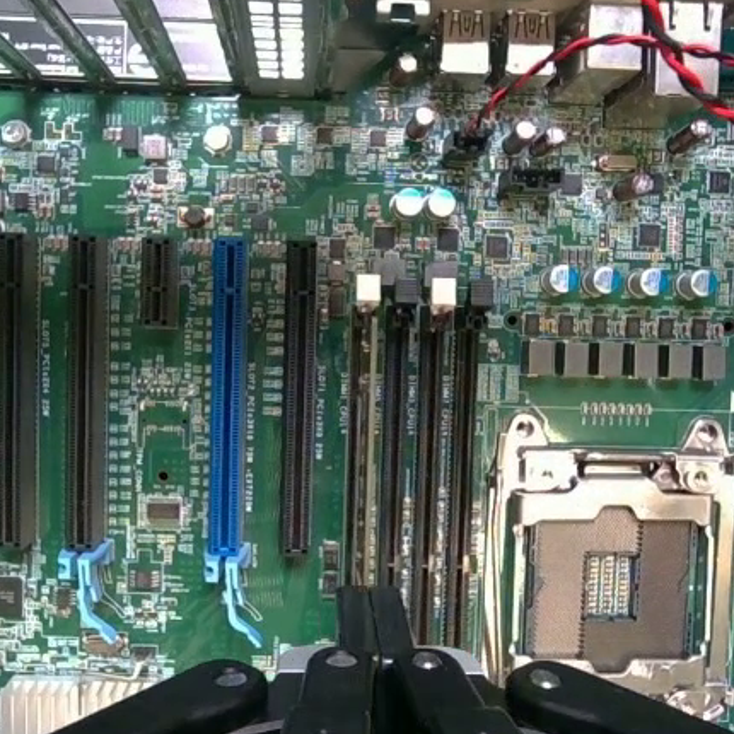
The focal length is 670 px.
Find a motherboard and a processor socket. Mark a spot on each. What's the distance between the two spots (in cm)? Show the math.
Motherboard: at (224, 362), depth ≈ 19.3 cm
Processor socket: at (611, 543), depth ≈ 20.4 cm
Offset in the image plane ≈ 12.9 cm
Depth offset = 20.4 - 19.3 = 1.1 cm
Total distance = √(offset in the image plane² + depth offset²) = √(12.9² + 1.1²) = 12.9 cm
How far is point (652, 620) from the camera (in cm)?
20.5
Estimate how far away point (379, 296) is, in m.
0.201
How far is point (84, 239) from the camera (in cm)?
18.9
